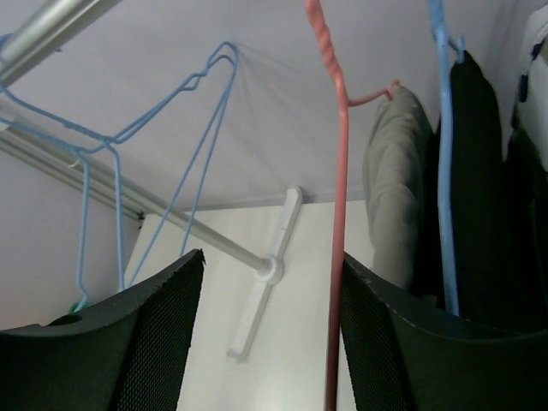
the black garment near 493,299 from gripper fingertips: 0.146 metres
